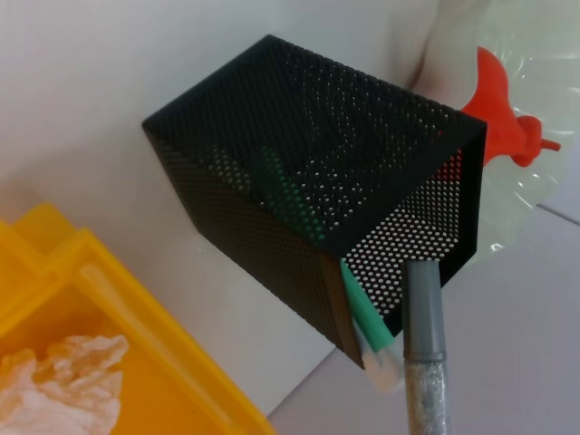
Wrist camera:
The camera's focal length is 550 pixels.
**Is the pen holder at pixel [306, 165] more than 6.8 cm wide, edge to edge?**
yes

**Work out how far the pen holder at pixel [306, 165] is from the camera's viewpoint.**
18.3 cm

